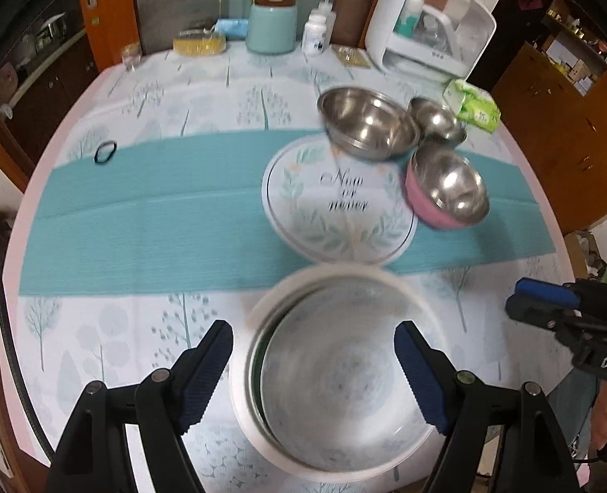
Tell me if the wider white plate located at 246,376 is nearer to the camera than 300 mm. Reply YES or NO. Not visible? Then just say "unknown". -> YES.
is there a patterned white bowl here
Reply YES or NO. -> YES.
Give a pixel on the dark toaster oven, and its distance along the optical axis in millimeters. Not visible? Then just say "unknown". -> unknown
